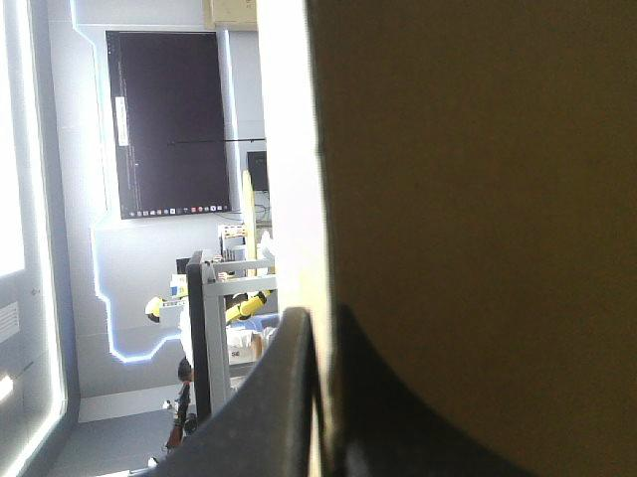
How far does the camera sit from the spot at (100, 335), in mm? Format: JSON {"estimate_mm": 4964}
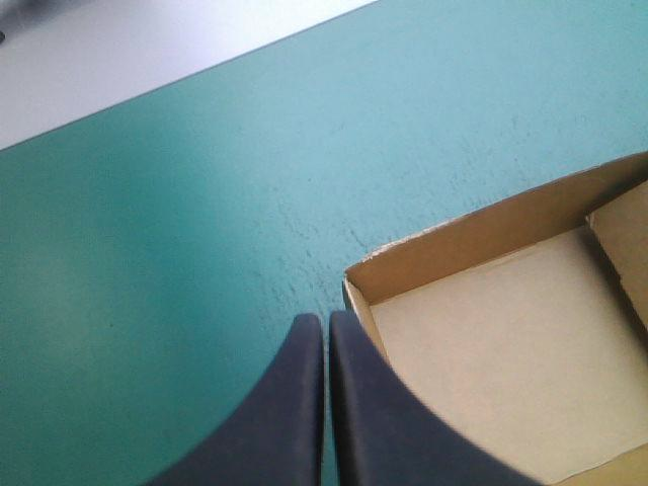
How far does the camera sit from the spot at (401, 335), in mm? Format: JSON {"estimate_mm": 430}
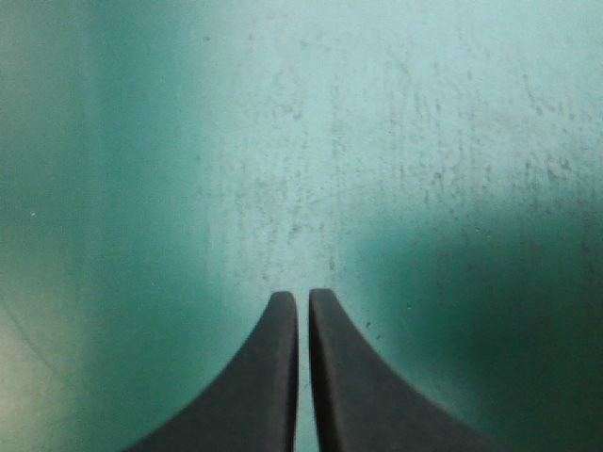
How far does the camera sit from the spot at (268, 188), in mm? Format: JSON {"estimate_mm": 302}
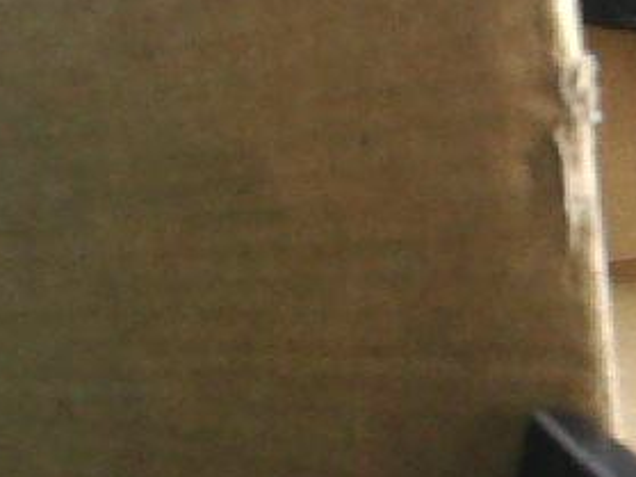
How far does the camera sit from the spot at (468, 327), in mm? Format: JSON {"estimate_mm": 125}
